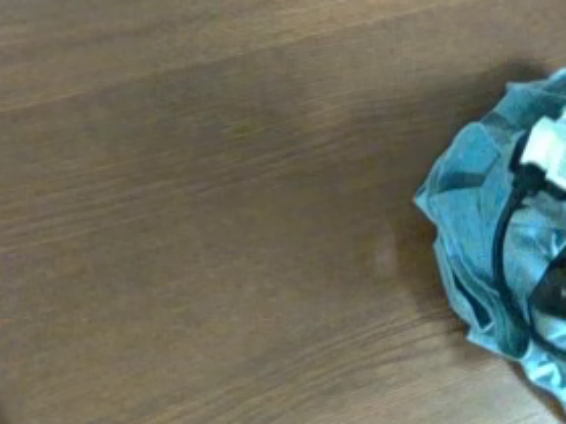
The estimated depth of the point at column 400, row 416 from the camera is 0.482 m.
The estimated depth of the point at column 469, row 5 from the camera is 0.573 m.
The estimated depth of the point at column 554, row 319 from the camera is 0.436 m.
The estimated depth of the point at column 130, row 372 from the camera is 0.456 m.
